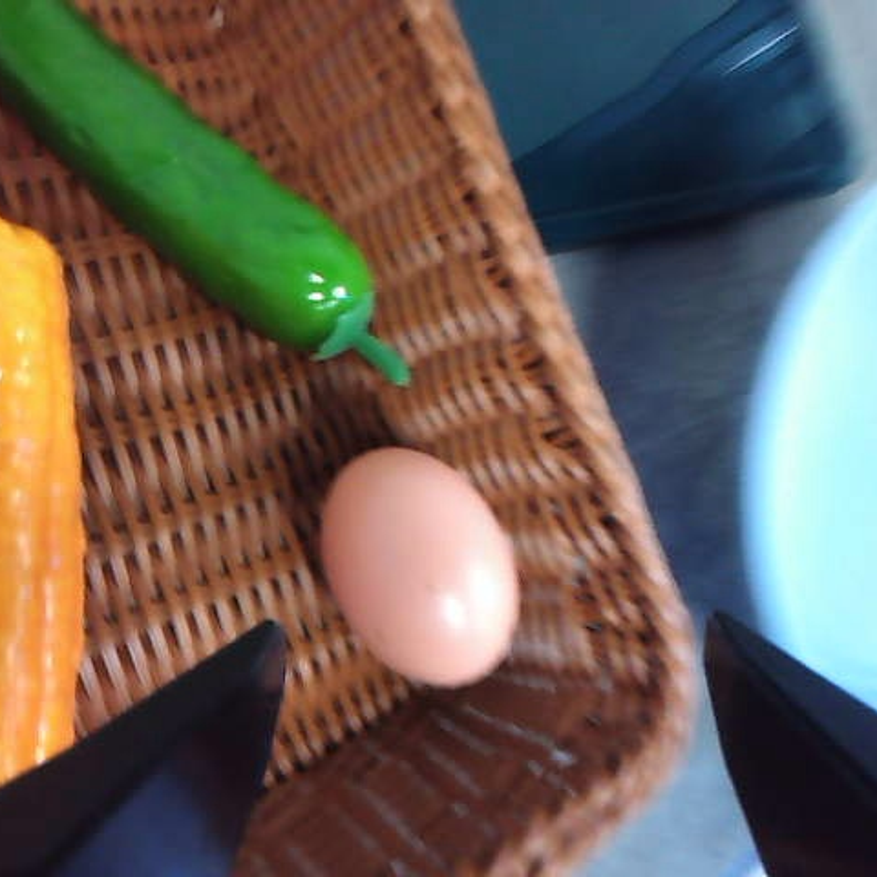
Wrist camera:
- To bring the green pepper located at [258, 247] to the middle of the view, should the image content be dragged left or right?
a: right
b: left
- a
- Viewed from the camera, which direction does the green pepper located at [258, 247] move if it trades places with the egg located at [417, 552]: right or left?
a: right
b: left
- a
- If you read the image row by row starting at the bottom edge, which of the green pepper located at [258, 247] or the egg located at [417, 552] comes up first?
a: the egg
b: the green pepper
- a
